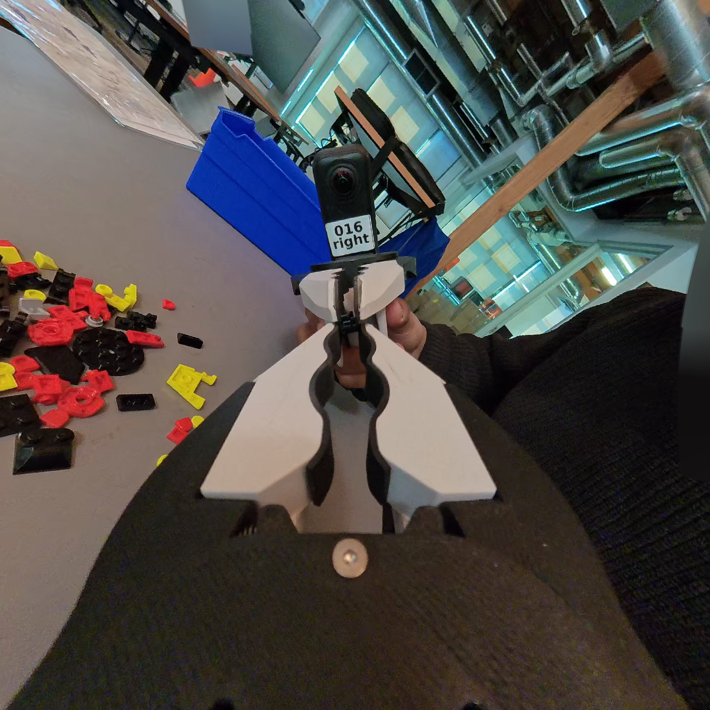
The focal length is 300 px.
### does point 283,225 sit further than 200 millimeters away from the lens
Yes

### How far away from the viewer does point 521,16 sit (mm)?
3087

### Could you work out the distance between point 521,16 and point 667,493 (mm)?
4868

### camera to point 528,145 distance pls
Measure in mm.
3434

### Which is closer to the camera if you compare point 667,493 and point 73,94?
point 667,493

### hey which is further back, point 110,314 or point 290,501
point 110,314

